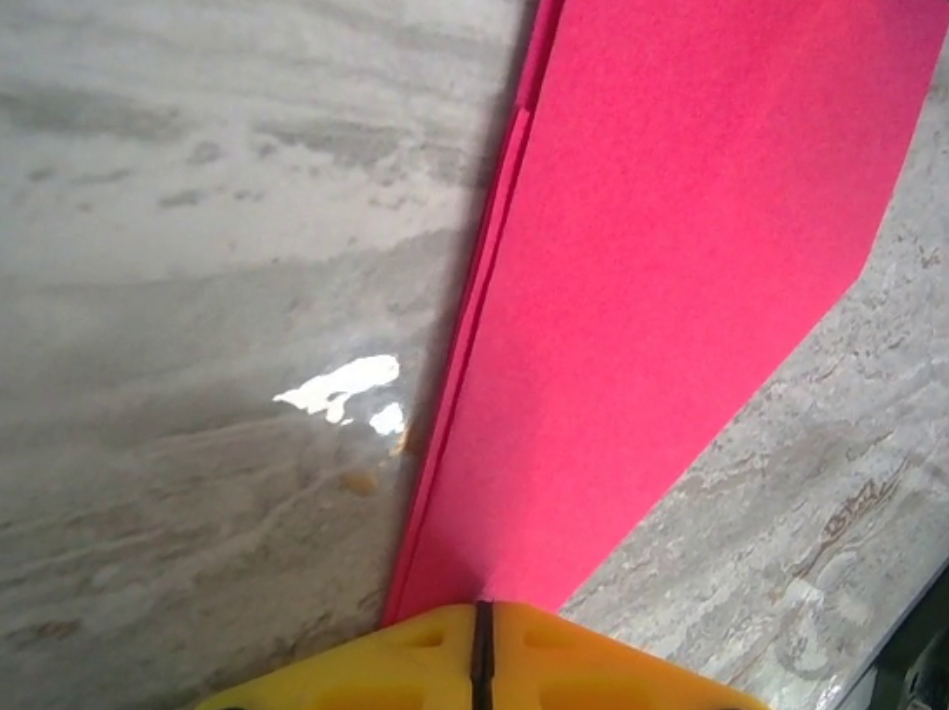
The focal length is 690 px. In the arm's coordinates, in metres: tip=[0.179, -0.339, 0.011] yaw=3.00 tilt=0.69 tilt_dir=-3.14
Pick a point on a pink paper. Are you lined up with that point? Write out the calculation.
Pink paper: at (671, 263)
Where the gripper would land if it went straight down: (469, 634)
Gap right in the image: about 0.035 m
Gap up in the image: about 0.048 m
Image right, in the arm's axes = (cos(yaw), sin(yaw)) = (cos(3.00), sin(3.00)) = (-0.990, 0.141)
Image up, in the arm's axes = (-sin(yaw), cos(yaw)) = (-0.141, -0.990)
Move = gap right * image right + gap up * image up = 0.035 * (-0.990, 0.141) + 0.048 * (-0.141, -0.990) = (-0.041, -0.043) m
New position = tip + move = (0.179, -0.339) + (-0.041, -0.043) = (0.138, -0.382) m
Distance to move = sqrt((-0.041)^2 + (-0.043)^2) = 0.059 m
Lined up (within 0.02 m)? 0.059 >= 0.02, so no
